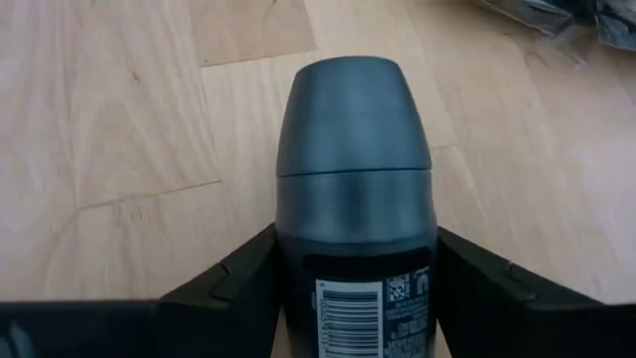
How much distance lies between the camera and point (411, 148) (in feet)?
0.275

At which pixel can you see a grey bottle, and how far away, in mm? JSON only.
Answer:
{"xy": [355, 189], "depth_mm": 78}

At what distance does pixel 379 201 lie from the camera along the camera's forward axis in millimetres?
78

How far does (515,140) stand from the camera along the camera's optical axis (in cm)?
13.2

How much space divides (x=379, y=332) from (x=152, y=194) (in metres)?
0.083

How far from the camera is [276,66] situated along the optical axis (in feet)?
0.413

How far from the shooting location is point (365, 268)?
0.076 meters

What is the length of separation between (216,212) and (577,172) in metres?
0.145

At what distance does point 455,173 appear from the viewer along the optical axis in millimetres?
124

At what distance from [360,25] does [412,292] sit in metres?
0.110

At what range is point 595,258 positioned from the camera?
0.123 metres

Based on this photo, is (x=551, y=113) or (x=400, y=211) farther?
(x=551, y=113)

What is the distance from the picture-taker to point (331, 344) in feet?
0.258

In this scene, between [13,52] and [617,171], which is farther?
[617,171]

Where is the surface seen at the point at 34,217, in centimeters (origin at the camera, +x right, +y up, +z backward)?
(-9.1, -1.2, -10.1)

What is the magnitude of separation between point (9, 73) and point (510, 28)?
202mm

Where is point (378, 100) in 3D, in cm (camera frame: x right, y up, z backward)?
(1.5, 2.1, -8.4)
